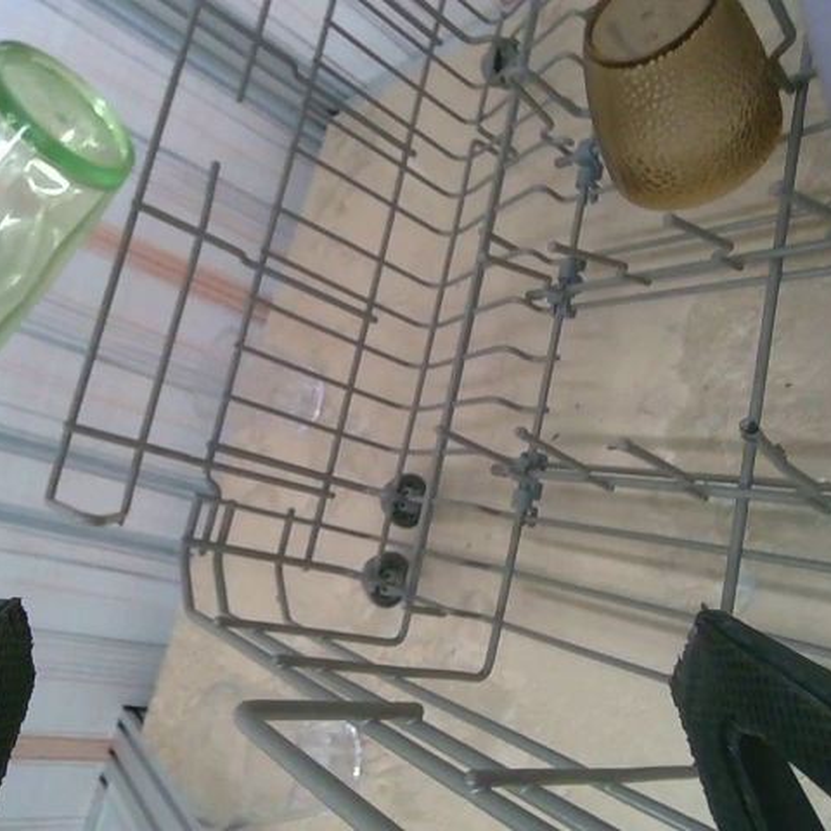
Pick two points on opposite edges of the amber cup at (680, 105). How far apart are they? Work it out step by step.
True span ≈ 7.8 cm
Endpoints: (589, 105), (781, 105)
Span in pixels = 781 − 589 = 192 px
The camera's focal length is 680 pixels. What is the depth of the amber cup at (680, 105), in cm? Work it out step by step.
Distance from the camera = focal length × true span / span in pixels = 680 × 7.8 / 192 = 27.6 cm
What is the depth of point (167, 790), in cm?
61.9
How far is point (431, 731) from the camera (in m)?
0.22
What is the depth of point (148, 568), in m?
0.76
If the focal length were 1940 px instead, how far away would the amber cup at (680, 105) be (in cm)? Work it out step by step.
Distance from the camera = focal length × true span / span in pixels = 1940 × 7.8 / 192 = 78.8 cm
